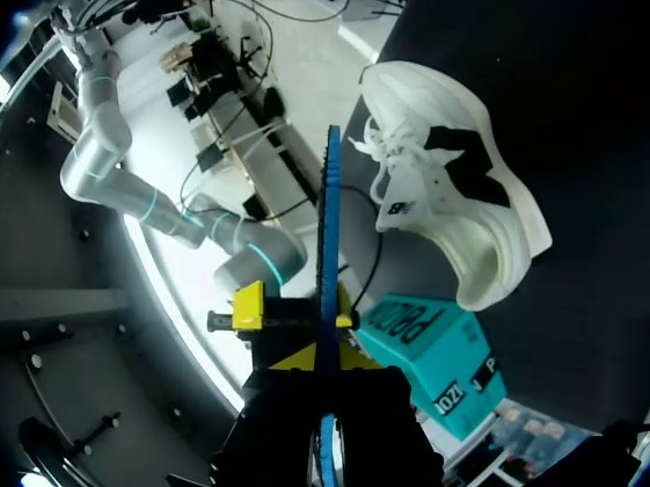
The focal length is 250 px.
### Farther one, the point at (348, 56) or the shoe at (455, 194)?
The point at (348, 56).

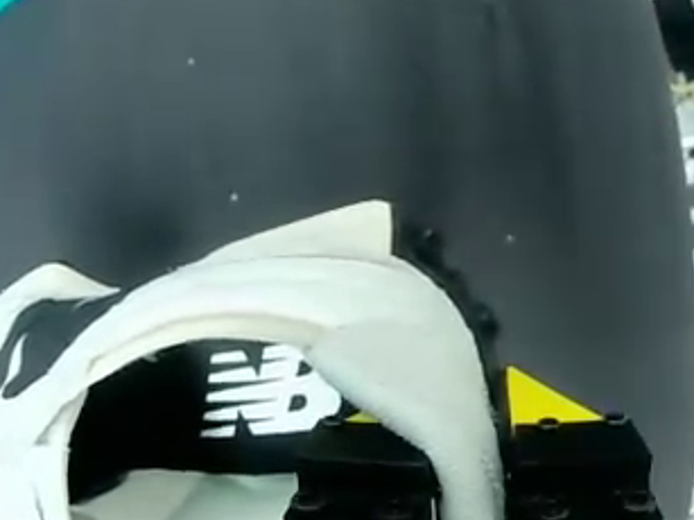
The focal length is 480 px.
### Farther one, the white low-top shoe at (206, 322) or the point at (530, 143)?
The point at (530, 143).

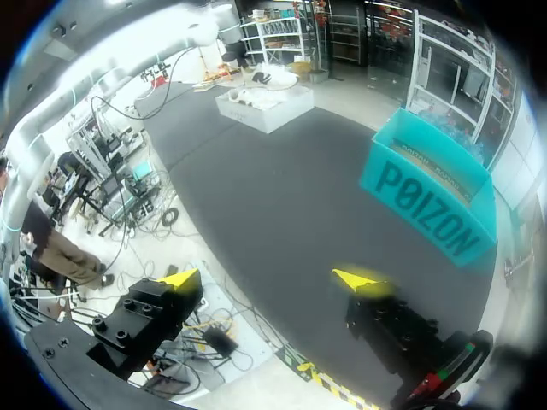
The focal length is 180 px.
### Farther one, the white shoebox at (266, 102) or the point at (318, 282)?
The white shoebox at (266, 102).

